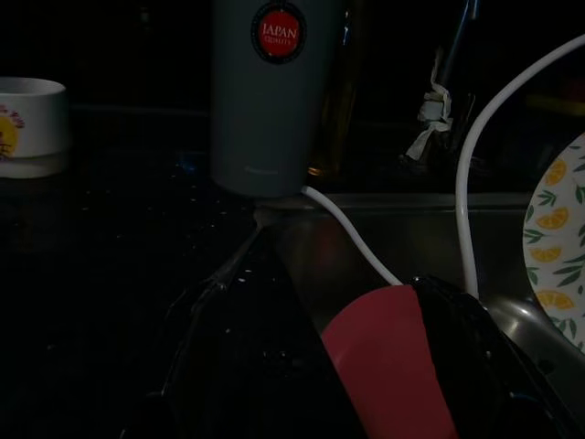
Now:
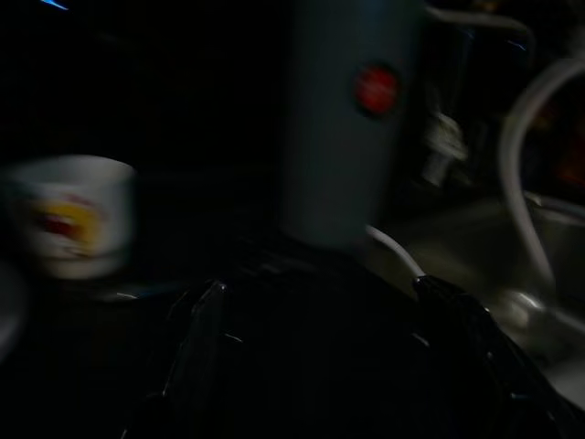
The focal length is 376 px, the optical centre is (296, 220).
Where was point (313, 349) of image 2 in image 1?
[134, 259]
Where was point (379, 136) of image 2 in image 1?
[289, 84]
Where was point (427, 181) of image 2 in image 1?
[408, 156]
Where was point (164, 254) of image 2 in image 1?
[90, 171]
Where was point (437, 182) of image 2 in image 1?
[417, 157]
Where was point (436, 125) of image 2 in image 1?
[425, 94]
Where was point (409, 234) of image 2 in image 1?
[362, 203]
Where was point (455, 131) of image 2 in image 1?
[444, 101]
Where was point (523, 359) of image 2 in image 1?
on the gripper
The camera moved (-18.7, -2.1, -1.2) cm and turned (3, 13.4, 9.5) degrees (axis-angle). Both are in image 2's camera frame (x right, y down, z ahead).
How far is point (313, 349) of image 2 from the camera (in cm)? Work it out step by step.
Same point in image 1: (134, 259)
Lens distortion: small
With the camera's turn undone = (134, 259) rotated by (-3, -13.4, -9.5) degrees = (26, 324)
Parallax in x = 26 − 313 = -287 px
Pixels from centre = 26 − 296 = -270 px
Depth = (focal length × move right − pixels from centre × move ahead) / parallax = (376 × (-18.7) − (-270) × (-1.2)) / (-287) = (-7031.2 − 324) / (-287) = -7355.2 / (-287) = 25.6 cm
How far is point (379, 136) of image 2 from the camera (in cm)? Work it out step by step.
Same point in image 1: (289, 84)
Lens distortion: small
With the camera's turn undone = (289, 84) rotated by (-3, -13.4, -9.5) degrees = (179, 111)
Parallax in x = 179 − 379 = -200 px
Pixels from centre = 179 − 296 = -117 px
Depth = (focal length × move right − pixels from centre × move ahead) / parallax = (376 × (-18.7) − (-117) × (-1.2)) / (-200) = (-7031.2 − 140.4) / (-200) = -7171.6 / (-200) = 35.9 cm
